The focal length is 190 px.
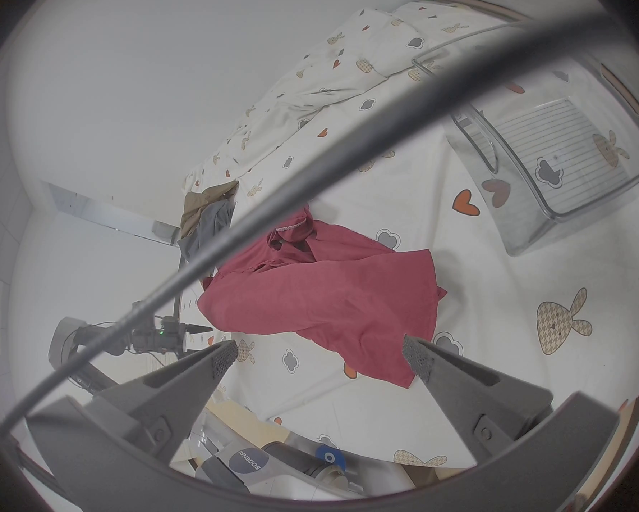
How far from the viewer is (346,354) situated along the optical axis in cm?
25.3

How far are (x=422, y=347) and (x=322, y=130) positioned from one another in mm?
552

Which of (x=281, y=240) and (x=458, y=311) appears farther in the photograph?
(x=281, y=240)

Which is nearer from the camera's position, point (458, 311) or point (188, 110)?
point (458, 311)

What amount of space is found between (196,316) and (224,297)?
22.91 inches

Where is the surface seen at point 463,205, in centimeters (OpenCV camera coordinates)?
(19.5, -6.7, 20.8)

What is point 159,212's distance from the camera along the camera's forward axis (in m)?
1.743

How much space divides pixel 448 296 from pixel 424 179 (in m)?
0.176

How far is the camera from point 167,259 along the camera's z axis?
10.107 ft

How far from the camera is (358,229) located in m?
0.315

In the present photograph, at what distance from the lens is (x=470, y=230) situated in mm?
198

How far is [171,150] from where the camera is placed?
3.478 feet

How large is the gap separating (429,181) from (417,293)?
0.182m

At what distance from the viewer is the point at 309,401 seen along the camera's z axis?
0.291 m

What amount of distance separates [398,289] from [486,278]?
0.122 meters

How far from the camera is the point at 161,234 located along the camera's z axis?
4.233 m

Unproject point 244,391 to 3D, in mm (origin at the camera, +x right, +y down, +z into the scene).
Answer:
(-204, 368, 420)

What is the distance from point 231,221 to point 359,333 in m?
0.647

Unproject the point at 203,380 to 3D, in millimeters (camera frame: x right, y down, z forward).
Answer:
(-48, 53, 62)

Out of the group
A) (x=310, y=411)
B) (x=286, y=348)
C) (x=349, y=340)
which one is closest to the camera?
(x=349, y=340)

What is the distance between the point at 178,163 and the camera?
3.875ft

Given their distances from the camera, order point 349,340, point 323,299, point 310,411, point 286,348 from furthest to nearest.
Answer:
1. point 286,348
2. point 310,411
3. point 349,340
4. point 323,299

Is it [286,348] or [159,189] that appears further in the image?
[159,189]
